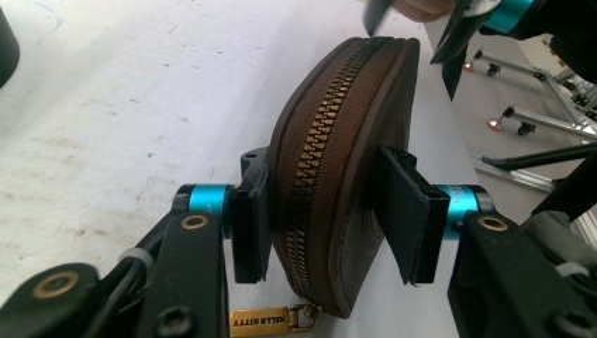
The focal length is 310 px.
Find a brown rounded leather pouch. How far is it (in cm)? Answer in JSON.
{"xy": [345, 116], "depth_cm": 8.7}
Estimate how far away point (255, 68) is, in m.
0.229
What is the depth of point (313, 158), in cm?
8.5
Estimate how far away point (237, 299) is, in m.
0.123
